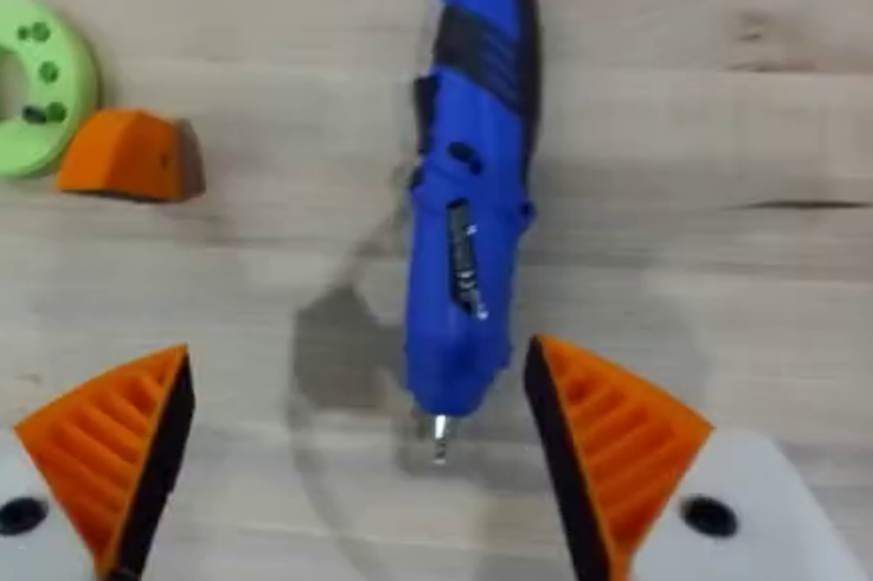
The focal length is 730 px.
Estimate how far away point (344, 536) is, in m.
0.377
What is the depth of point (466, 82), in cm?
31.0
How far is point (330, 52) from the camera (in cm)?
35.1
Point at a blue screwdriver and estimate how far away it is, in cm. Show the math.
Pixel: (478, 94)
Opposite edges: (415, 215), (532, 220)
Apparent span = √((532 − 415)² + (220 − 215)²) = 117 px
Actual span ≈ 5.2 cm
Depth = focal length × actual span ÷ apparent span = 730 × 5.2 ÷ 117 = 32.4 cm
